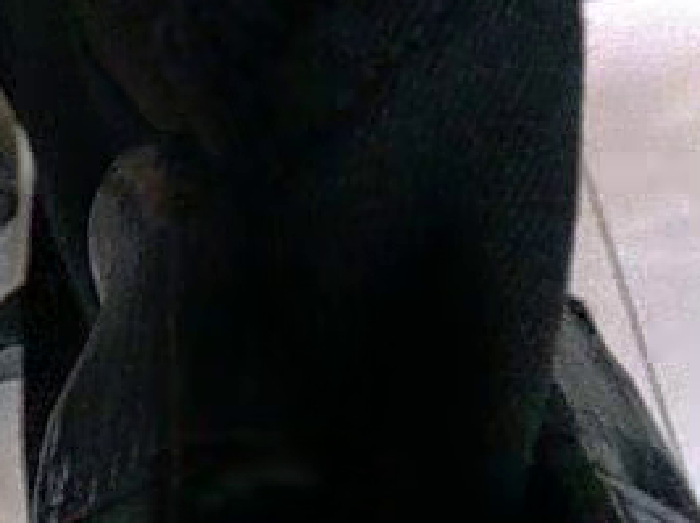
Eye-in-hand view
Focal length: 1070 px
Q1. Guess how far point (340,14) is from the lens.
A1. 55 mm.

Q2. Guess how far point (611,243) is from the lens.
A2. 836 mm.

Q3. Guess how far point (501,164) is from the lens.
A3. 57 mm.

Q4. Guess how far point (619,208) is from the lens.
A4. 847 mm.

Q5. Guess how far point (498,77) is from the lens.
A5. 57 mm.

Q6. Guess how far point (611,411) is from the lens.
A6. 69 mm.

